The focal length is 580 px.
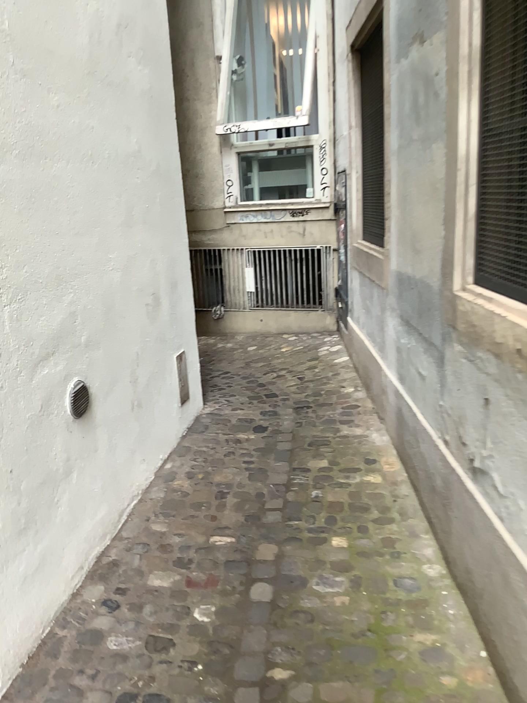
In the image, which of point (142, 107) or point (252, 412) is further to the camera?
point (252, 412)

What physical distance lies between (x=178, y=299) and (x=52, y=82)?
147 cm

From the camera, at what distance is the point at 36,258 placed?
6.52ft

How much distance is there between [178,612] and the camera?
2.09 metres

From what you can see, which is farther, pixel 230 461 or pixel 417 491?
pixel 230 461

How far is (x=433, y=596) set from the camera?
2064mm

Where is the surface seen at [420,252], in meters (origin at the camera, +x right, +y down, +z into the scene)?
(0.65, -0.37, 2.40)

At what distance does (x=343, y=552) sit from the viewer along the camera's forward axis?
234cm

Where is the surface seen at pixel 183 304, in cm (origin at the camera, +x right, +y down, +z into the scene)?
(-47, -23, 348)

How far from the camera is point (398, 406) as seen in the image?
9.59ft

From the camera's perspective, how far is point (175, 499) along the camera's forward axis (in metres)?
2.76

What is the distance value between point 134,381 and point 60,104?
1.23 m

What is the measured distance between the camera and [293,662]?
6.10 feet

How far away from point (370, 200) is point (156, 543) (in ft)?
8.19

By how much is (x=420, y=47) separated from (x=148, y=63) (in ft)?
4.60

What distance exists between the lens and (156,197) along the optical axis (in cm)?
305

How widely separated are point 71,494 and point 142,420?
2.26ft

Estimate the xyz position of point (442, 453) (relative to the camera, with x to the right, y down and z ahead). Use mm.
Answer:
(681, 414, 2213)

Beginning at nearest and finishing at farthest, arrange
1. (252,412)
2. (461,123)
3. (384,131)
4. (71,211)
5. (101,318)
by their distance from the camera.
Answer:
(461,123) < (71,211) < (101,318) < (384,131) < (252,412)

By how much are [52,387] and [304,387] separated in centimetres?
226

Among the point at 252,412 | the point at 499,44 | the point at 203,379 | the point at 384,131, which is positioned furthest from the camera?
the point at 203,379

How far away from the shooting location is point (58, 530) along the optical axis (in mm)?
2111

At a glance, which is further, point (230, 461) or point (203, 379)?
point (203, 379)
